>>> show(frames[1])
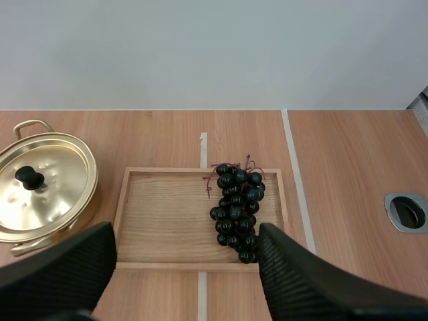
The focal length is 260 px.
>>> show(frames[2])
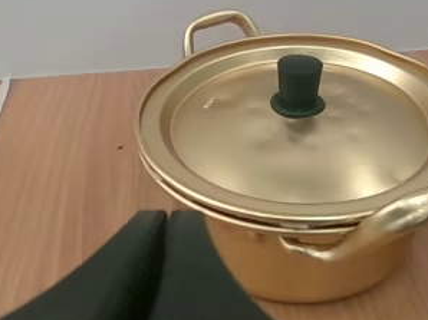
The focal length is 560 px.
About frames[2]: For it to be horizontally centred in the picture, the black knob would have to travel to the left.
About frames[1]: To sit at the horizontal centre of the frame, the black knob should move right.
